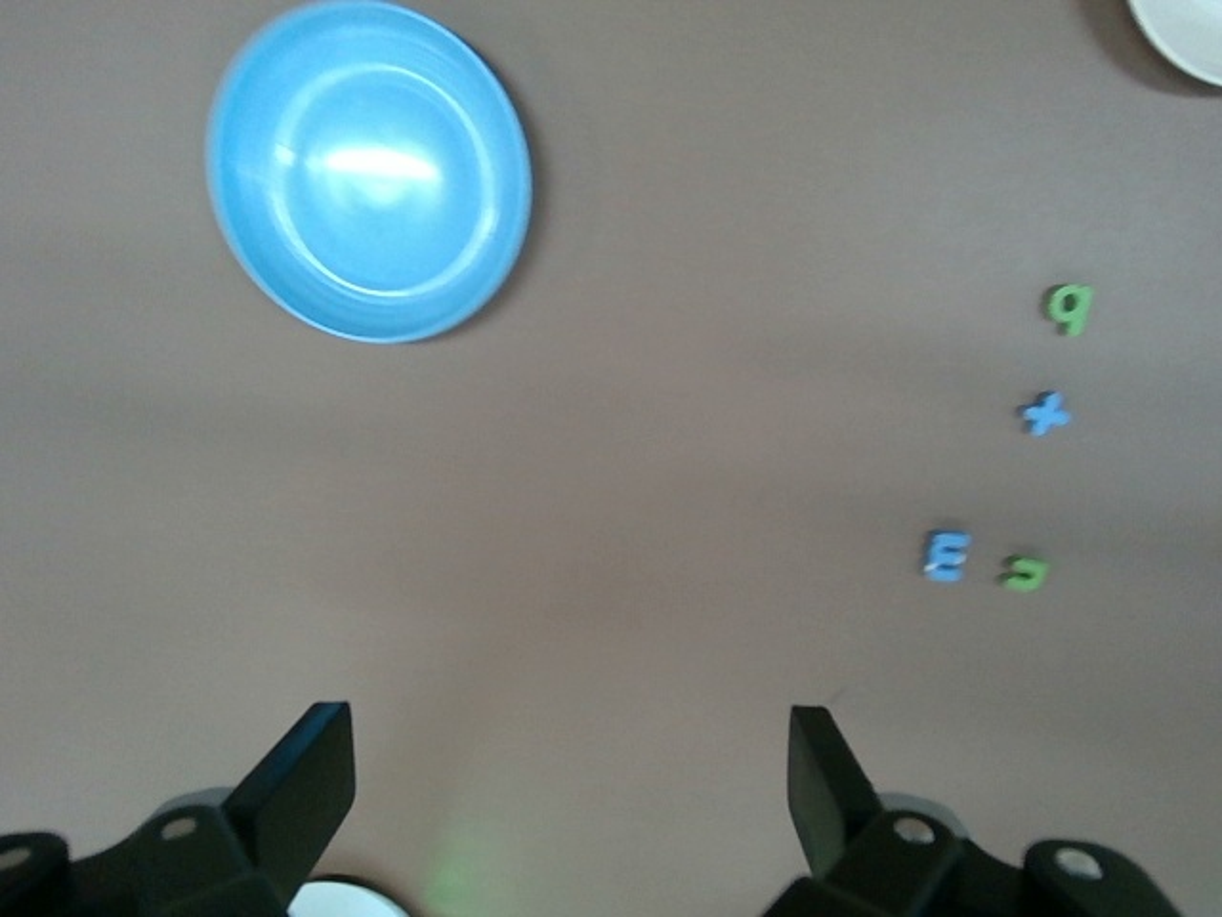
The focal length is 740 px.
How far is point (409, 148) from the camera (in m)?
0.468
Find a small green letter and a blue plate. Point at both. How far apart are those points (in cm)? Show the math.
Small green letter: at (1072, 300), depth ≈ 48.4 cm
Blue plate: at (371, 161), depth ≈ 47.1 cm
Offset in the image plane ≈ 46.5 cm
Depth offset = 48.4 − 47.1 = 1.3 cm
Straight-line distance = √(offset in the image plane² + depth offset²) = √(46.5² + 1.3²) = 46.5 cm
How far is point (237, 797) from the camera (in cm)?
11.7
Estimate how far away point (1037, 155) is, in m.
0.461
